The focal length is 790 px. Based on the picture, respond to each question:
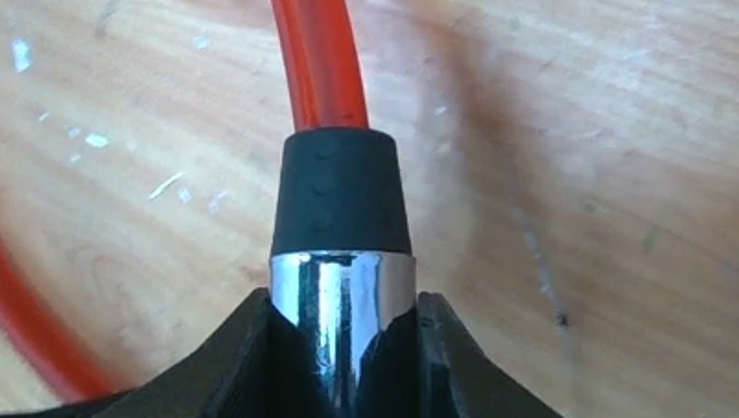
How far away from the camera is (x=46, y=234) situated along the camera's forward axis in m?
0.253

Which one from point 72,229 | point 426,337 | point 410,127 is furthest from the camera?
point 72,229

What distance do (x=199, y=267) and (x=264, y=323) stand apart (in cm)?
8.9

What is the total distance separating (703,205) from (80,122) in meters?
0.173

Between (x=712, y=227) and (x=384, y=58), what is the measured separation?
2.77 inches

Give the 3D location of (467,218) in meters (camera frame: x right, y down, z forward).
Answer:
(0.019, 0.002, 0.156)

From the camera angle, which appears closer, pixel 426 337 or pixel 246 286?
pixel 426 337

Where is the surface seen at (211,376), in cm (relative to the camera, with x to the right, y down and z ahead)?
(-2.0, 2.1, 10.0)

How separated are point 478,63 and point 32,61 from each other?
5.99 inches

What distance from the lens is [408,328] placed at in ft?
0.414

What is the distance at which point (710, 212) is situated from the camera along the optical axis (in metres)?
0.127

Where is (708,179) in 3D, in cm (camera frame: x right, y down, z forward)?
(5.5, -0.5, 12.6)

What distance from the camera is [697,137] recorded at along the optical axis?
12.6cm

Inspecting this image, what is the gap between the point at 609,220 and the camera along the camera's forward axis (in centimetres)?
13.8

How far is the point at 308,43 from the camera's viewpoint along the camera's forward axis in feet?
0.452

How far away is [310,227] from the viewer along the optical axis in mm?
126

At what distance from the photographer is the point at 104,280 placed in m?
0.239

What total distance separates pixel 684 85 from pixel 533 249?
0.041m

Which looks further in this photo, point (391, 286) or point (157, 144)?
point (157, 144)

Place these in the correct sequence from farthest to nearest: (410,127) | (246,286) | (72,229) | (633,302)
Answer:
1. (72,229)
2. (246,286)
3. (410,127)
4. (633,302)

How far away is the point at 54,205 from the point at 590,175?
17.5 cm

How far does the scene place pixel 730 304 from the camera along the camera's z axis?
12.8 cm
